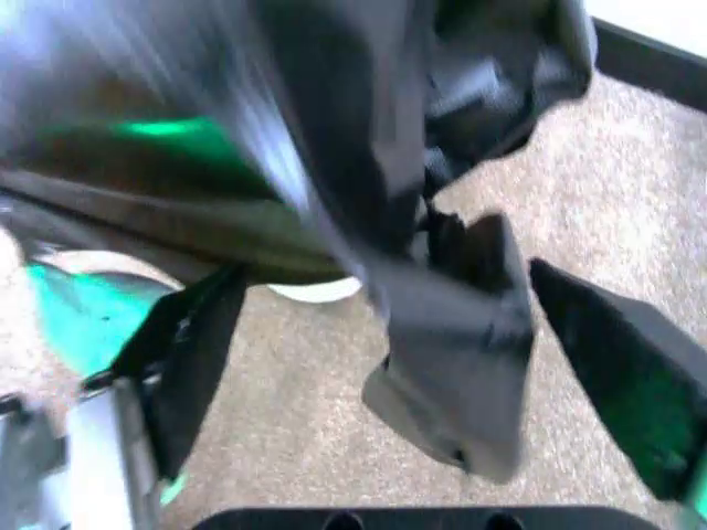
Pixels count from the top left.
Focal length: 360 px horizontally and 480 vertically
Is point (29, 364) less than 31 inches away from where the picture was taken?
Yes.
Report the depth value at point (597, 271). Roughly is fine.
16 inches.
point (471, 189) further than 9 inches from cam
Yes.
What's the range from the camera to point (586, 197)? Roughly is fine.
17 inches.
